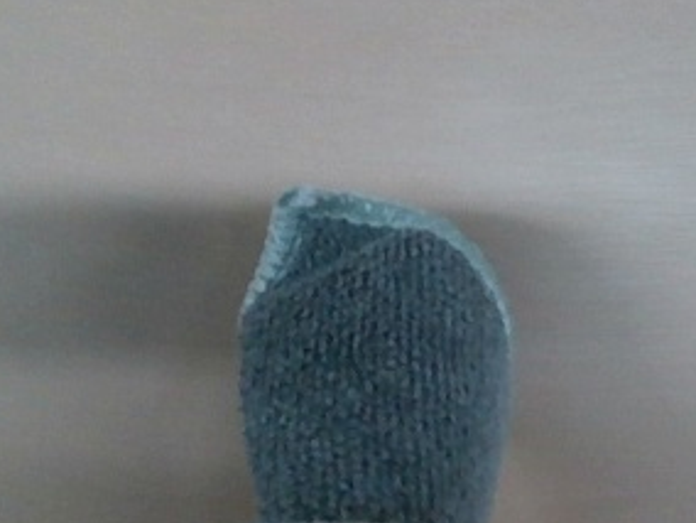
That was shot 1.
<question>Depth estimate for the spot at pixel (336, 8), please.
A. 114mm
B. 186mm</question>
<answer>B.</answer>
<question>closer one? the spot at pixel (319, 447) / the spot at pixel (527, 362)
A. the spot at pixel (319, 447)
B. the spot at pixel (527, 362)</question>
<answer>A.</answer>
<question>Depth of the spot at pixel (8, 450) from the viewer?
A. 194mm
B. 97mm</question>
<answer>A.</answer>
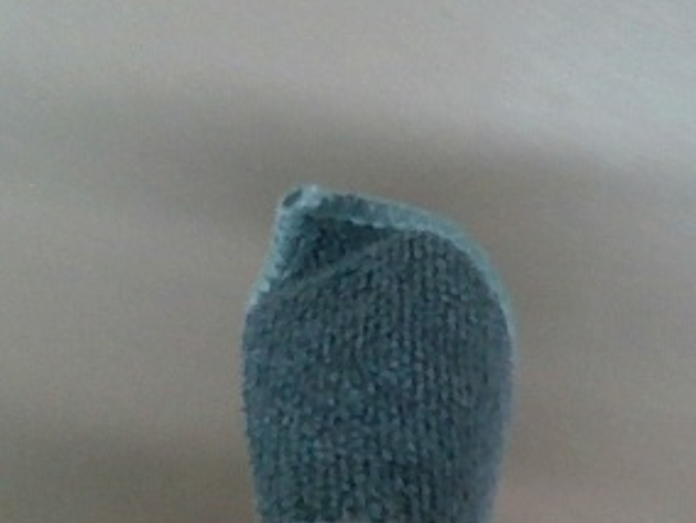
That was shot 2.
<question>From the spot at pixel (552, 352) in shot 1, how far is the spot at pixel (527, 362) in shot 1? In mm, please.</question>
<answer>5mm</answer>
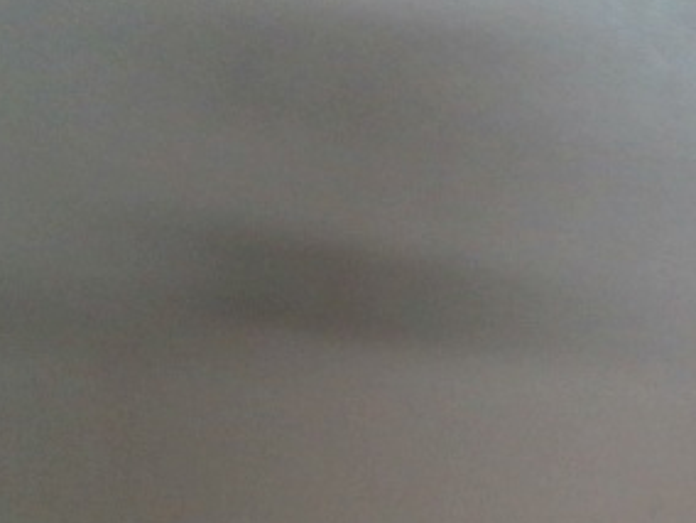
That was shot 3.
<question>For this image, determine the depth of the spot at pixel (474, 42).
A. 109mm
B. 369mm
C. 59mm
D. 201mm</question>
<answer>B.</answer>
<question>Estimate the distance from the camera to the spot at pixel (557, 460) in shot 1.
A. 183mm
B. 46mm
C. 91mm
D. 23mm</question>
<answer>A.</answer>
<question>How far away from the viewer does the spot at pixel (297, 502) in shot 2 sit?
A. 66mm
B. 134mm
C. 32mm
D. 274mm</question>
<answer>B.</answer>
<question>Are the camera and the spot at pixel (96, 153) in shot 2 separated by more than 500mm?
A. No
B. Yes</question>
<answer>A.</answer>
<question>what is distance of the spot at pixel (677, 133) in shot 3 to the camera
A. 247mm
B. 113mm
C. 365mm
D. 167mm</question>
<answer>C.</answer>
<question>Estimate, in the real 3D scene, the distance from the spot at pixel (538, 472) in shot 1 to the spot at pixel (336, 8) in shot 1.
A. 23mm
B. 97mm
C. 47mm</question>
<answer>B.</answer>
